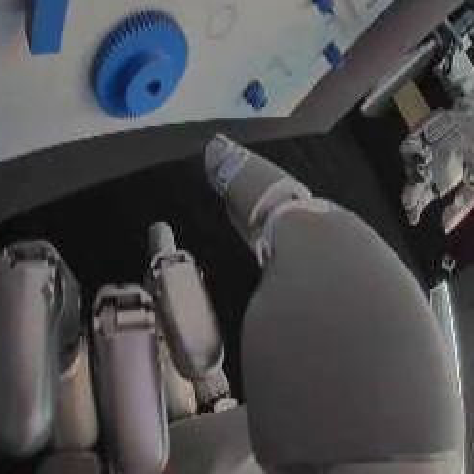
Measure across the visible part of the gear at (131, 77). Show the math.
Real size: about 5.9 cm
Opposite edges: (107, 113), (171, 18)
Size in pixels = sqrt((171 - 107)^2 + (113 - 18)^2) = 115 px
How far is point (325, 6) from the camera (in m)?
0.173
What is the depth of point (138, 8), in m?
0.106
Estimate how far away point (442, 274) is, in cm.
280.7
